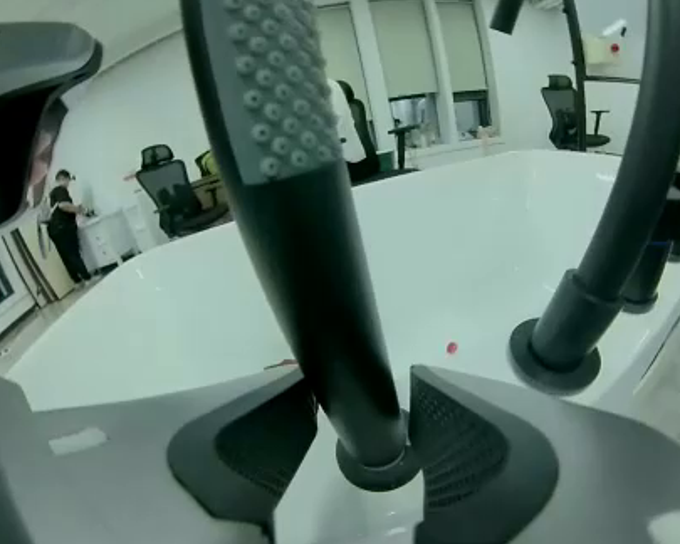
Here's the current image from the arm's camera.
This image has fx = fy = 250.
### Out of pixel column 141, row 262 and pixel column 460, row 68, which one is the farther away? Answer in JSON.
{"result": "pixel column 460, row 68"}

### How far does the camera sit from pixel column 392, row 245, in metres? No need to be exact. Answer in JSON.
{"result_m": 0.7}

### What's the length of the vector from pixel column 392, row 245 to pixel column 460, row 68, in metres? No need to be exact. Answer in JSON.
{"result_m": 3.4}

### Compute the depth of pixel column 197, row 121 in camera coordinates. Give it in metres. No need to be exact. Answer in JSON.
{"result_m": 2.6}

